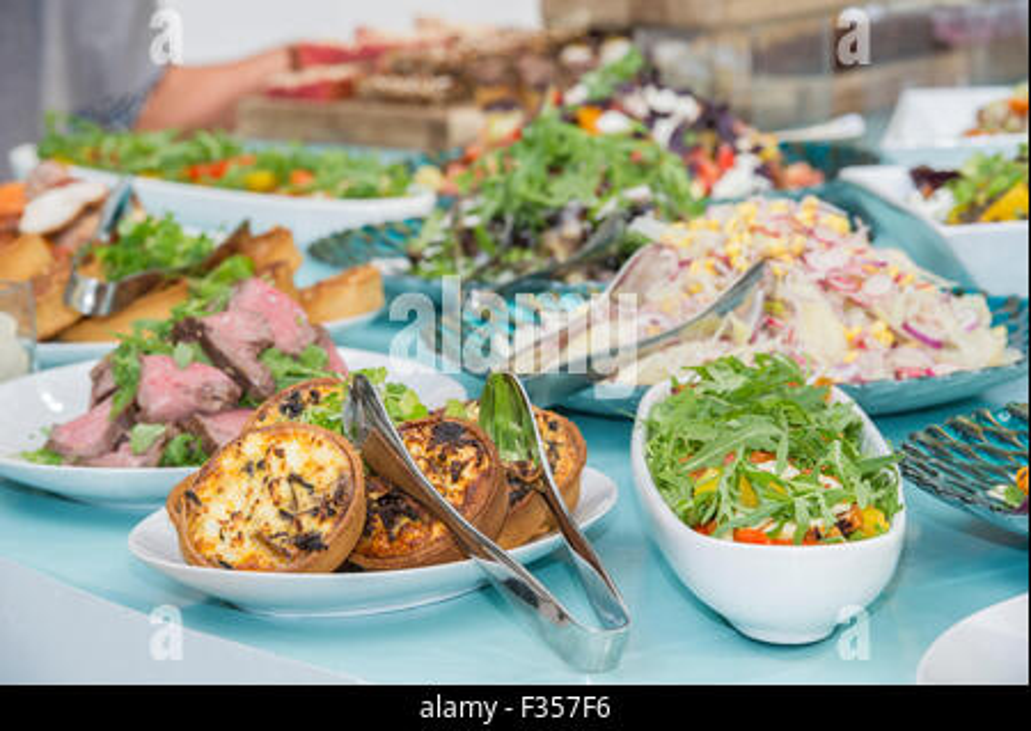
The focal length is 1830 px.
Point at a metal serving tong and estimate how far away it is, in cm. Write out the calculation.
Pixel: (489, 551)
Opposite edges: (358, 374), (622, 651)
Size in pixels = √((622 - 358)² + (651 - 374)²) = 383 px
True size ≈ 21.5 cm
Depth = focal length · true size / size in pixels = 1830 · 21.5 / 383 = 102.7 cm
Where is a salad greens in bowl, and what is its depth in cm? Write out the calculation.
Pixel: (768, 496)
Opposite edges: (674, 379), (862, 608)
Size in pixels = √((862 - 674)² + (608 - 379)²) = 296 px
True size ≈ 17.1 cm
Depth = focal length · true size / size in pixels = 1830 · 17.1 / 296 = 105.7 cm
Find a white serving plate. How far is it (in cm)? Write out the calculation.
Pixel: (344, 587)
Opposite edges: (147, 564), (615, 500)
Size in pixels = √((615 - 147)² + (564 - 500)²) = 472 px
True size ≈ 27.0 cm
Depth = focal length · true size / size in pixels = 1830 · 27.0 / 472 = 104.7 cm
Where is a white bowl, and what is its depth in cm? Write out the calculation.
Pixel: (248, 205)
Opposite edges: (14, 173), (427, 214)
Size in pixels = √((427 - 14)² + (214 - 173)²) = 415 px
True size ≈ 40.5 cm
Depth = focal length · true size / size in pixels = 1830 · 40.5 / 415 = 178.6 cm
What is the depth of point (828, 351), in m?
1.290
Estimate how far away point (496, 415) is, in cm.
113.4
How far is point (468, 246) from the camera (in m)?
1.614
